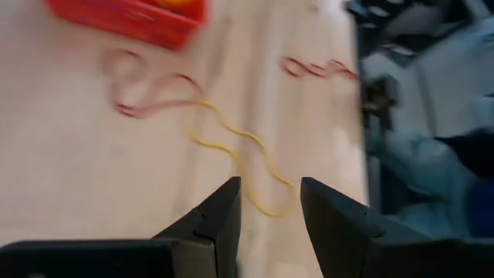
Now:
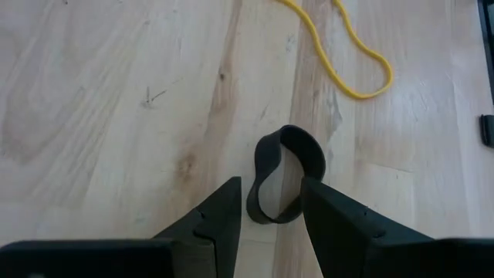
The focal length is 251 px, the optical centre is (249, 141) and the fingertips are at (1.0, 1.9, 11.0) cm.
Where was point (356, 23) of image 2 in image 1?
[274, 159]
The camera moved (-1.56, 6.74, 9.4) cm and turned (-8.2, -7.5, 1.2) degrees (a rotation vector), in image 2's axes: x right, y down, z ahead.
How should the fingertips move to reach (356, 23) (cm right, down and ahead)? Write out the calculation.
Match in image 1: (274, 159)
Lens distortion: small
Without the rotation = (274, 159) rotated by (8.2, 7.5, -1.2) degrees = (308, 122)
Shift in y = 122 - 23 = 99 px
Pixels from centre = 122 - 141 = -19 px
Depth = (focal length * move down - pixels from centre * move ahead) / shift = (251 * 6.74 - (-19) * 9.4) / 99 = (1691.74 - (-178.6)) / 99 = 1870.34 / 99 = 18.9 cm
Right of the camera ~ 8.2 cm
Down from the camera ~ -9.0 cm
Offset = (right, down, depth) - fingertips = (8.2, -9.0, 18.9) - (1.0, 1.9, 11.0) = (7.2, -10.9, 7.9) cm
Between the fingers? no
